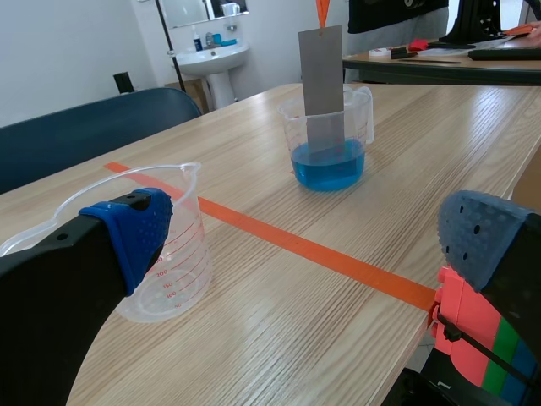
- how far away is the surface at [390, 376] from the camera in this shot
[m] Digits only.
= 0.173
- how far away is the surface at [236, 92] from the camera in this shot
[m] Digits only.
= 2.567
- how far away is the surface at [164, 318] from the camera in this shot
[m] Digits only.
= 0.230
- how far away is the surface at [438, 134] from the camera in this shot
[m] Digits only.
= 0.441
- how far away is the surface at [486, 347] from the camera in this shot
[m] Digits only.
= 0.172
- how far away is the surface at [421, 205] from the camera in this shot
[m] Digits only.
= 0.306
